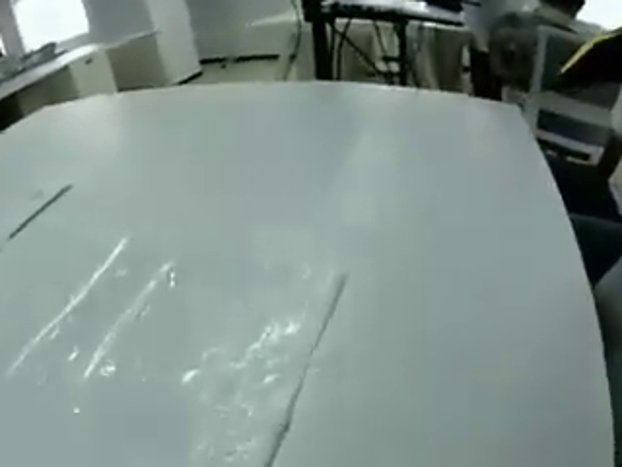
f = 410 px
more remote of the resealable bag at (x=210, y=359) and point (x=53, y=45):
point (x=53, y=45)
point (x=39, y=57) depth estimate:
143 in
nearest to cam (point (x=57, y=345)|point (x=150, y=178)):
point (x=57, y=345)
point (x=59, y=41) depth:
172 in
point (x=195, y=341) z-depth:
10 in
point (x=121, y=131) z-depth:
25 in
